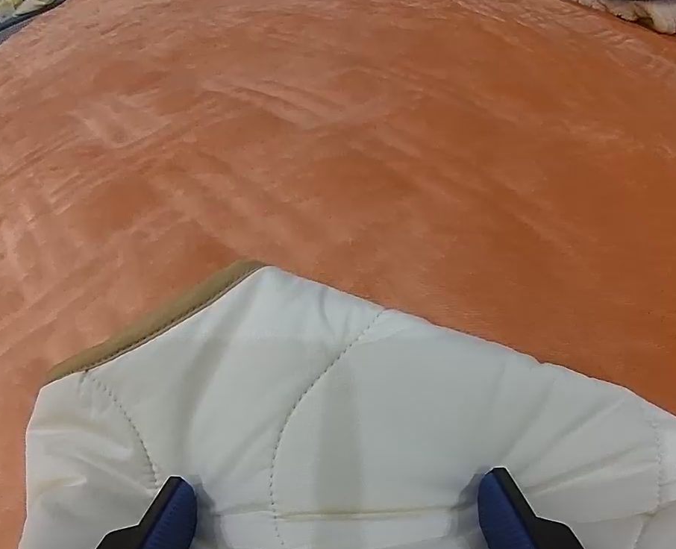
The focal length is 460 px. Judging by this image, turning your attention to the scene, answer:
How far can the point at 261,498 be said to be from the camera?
0.10 meters

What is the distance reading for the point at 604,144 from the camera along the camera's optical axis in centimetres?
26.7

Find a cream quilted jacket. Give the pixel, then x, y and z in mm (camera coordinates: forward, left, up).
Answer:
[338, 388], at (115, 0, -29)

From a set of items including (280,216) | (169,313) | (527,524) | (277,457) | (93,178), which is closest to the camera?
(527,524)

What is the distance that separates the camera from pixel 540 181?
22.9 centimetres

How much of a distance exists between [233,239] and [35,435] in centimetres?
11.6

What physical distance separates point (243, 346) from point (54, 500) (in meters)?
0.07

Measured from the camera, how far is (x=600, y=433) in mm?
107

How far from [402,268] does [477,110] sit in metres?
0.16

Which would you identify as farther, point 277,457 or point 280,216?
point 280,216

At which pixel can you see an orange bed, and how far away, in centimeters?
(338, 127), 26.6 centimeters

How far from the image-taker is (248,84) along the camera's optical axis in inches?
12.67

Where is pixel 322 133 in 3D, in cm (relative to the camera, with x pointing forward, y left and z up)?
(26.1, 0.9, 8.3)

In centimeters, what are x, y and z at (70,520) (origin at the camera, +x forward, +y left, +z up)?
(9.6, 7.3, -6.2)

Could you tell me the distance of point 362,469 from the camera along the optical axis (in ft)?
0.34

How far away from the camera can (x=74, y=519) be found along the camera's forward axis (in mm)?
96

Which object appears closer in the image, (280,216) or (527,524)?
(527,524)

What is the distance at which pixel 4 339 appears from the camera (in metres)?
0.17

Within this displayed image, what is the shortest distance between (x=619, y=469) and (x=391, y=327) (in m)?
0.07
